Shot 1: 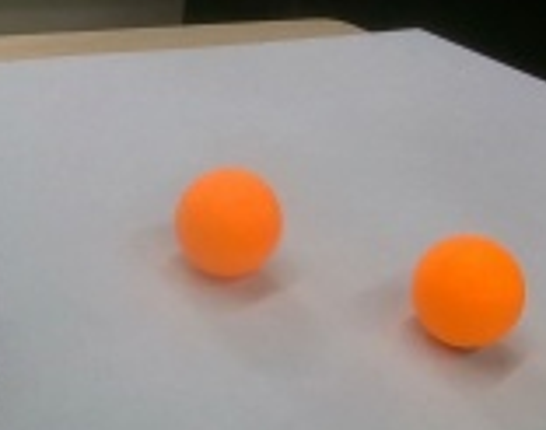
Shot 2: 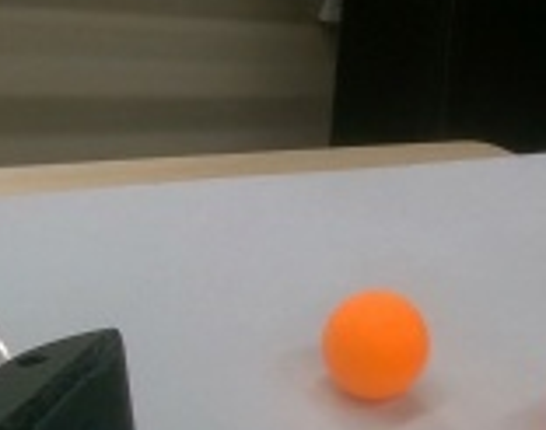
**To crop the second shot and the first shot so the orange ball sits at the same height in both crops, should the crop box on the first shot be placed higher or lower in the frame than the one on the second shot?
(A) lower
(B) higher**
(B) higher

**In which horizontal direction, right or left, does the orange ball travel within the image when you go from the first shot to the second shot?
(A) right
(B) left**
(A) right

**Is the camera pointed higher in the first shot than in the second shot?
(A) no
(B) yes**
(A) no

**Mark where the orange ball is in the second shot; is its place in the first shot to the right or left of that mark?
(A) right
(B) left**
(B) left

